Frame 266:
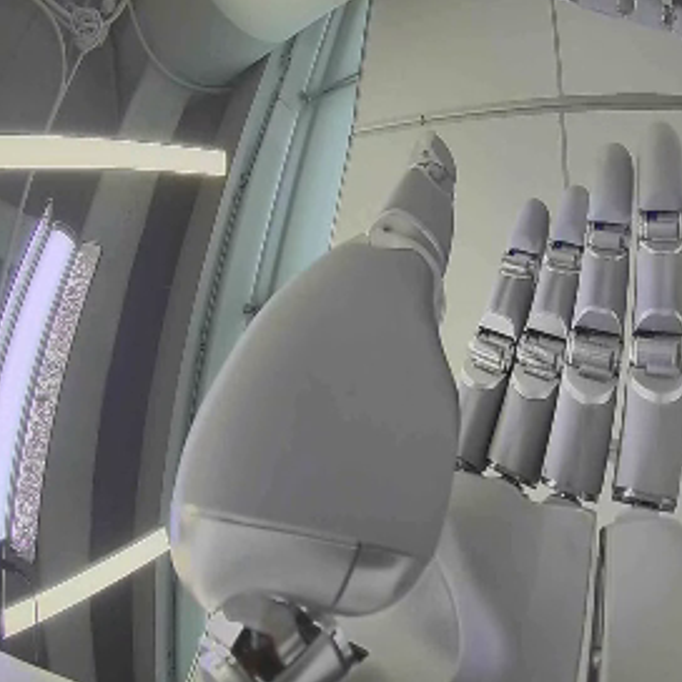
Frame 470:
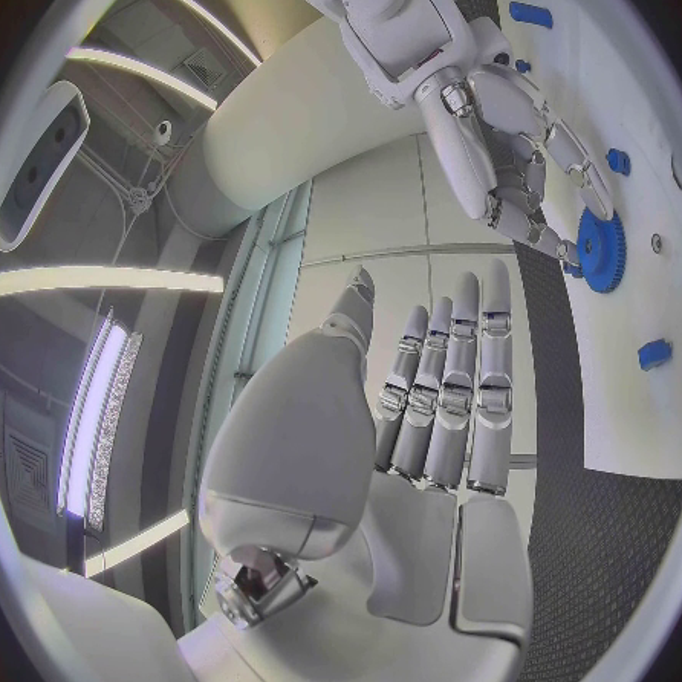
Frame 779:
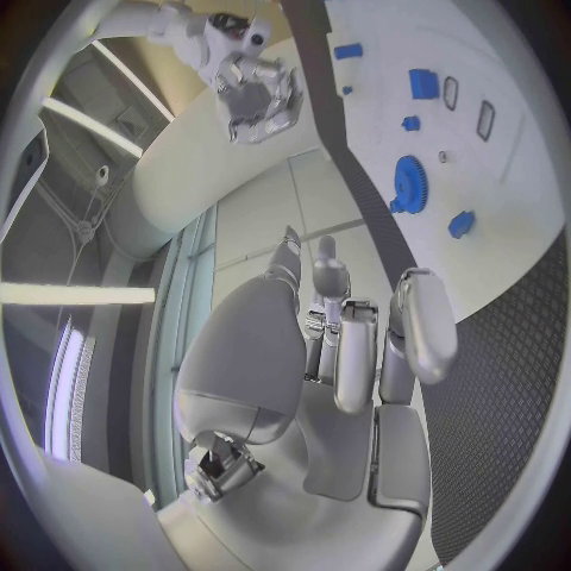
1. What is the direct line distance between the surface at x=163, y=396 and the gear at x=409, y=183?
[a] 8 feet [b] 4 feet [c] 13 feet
[a] 8 feet
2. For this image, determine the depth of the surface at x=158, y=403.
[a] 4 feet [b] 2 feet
[a] 4 feet
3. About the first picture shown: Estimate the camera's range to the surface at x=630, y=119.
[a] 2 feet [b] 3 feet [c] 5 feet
[a] 2 feet
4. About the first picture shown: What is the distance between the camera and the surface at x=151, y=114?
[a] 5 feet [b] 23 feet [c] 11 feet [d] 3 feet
[a] 5 feet
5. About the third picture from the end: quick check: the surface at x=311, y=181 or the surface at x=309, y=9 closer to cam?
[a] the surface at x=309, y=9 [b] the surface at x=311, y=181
[a] the surface at x=309, y=9
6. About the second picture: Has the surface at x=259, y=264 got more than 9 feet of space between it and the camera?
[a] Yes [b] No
[b] No
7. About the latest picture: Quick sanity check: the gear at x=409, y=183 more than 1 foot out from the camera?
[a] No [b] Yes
[a] No
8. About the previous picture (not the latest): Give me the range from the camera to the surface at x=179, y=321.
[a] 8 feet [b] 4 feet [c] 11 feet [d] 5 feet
[d] 5 feet
